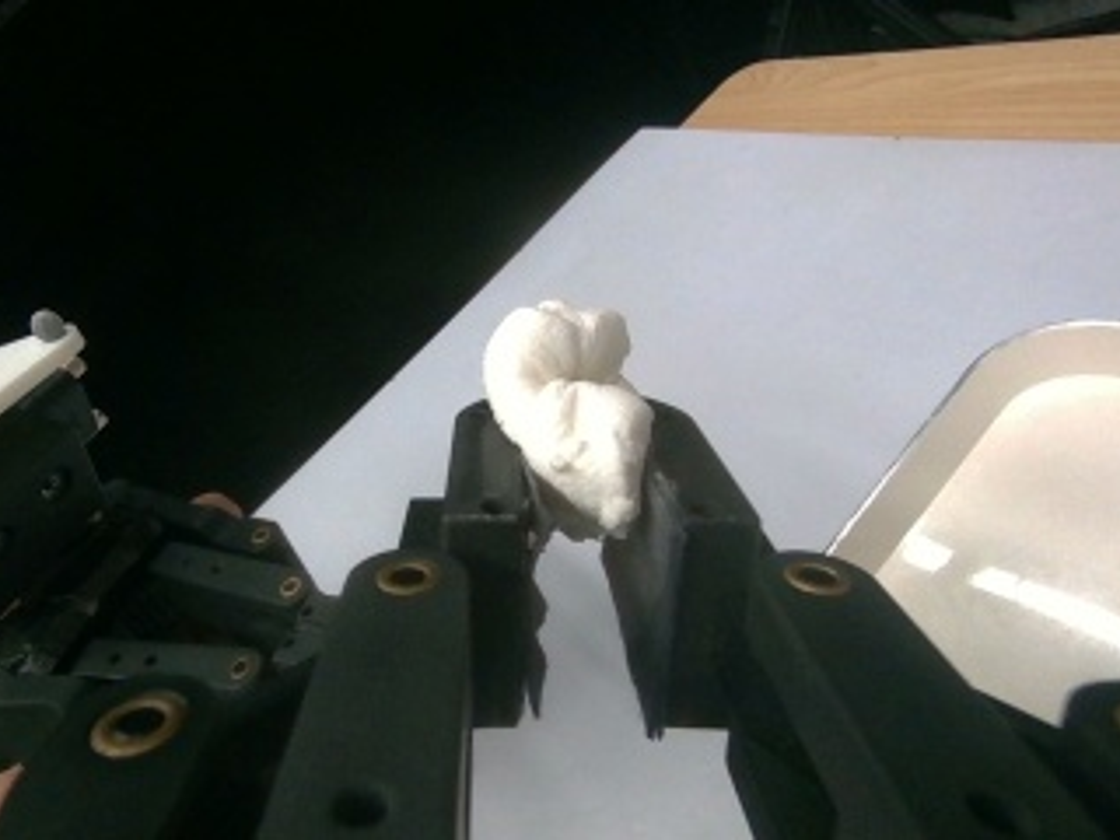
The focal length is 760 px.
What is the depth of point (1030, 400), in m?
0.245
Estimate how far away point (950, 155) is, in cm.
34.1
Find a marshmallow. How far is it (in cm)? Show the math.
Location: (572, 414)
Edge pixels: (541, 307), (604, 532)
Size in pixels = sqrt((604 - 541)**2 + (532 - 307)**2) = 234 px
True size ~ 3.1 cm
Distance = focal length * true size / size in pixels = 760 * 3.1 / 234 = 10.1 cm
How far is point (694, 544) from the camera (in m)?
0.076
